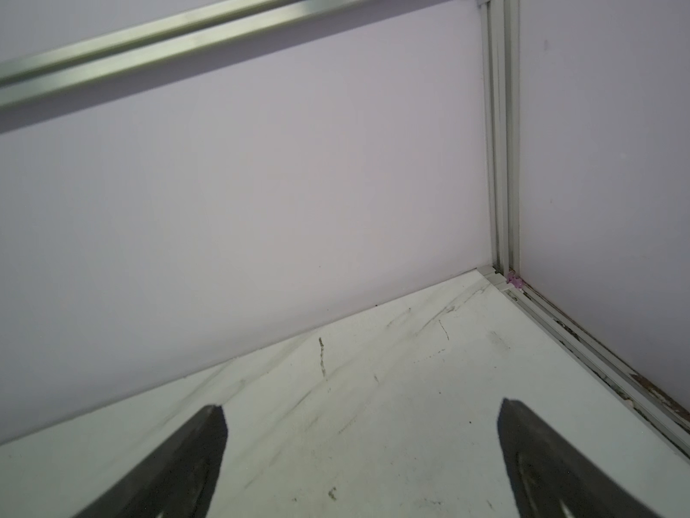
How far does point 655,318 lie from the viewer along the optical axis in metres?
0.27

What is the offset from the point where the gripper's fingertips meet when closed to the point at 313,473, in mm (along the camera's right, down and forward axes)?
(-34, 152, 201)

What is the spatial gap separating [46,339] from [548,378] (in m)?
0.65

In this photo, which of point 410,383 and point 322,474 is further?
point 410,383

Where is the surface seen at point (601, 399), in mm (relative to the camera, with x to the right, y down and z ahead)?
(245, 125, 268)

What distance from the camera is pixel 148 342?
45.9 cm

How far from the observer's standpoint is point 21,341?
433mm

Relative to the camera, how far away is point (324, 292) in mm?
470

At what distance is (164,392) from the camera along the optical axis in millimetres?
453

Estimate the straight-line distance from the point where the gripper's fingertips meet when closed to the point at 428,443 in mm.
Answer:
240

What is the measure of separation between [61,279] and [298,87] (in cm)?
38.7

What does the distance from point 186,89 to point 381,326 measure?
0.37 m

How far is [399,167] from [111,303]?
17.37 inches

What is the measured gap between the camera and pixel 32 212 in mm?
362

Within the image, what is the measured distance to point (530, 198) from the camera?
15.15 inches

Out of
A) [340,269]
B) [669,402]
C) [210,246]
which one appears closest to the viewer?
[669,402]

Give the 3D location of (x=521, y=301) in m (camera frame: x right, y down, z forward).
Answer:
(0.251, 0.055, 0.402)

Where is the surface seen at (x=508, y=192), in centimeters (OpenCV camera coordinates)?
(23.9, -9.1, 41.0)

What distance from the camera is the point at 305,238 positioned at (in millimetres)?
428

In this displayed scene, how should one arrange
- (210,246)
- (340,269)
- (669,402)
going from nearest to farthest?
(669,402)
(210,246)
(340,269)

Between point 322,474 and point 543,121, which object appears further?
point 543,121

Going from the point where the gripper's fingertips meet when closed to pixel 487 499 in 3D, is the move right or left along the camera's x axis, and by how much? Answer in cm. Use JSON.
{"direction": "right", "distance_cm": 11.4}

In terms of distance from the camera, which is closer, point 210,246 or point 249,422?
point 249,422

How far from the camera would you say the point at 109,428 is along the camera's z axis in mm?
425

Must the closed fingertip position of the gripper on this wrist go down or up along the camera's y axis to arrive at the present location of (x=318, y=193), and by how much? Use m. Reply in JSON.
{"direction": "up", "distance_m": 0.134}

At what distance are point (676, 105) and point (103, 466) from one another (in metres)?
0.67

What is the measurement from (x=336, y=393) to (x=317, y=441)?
0.06 m
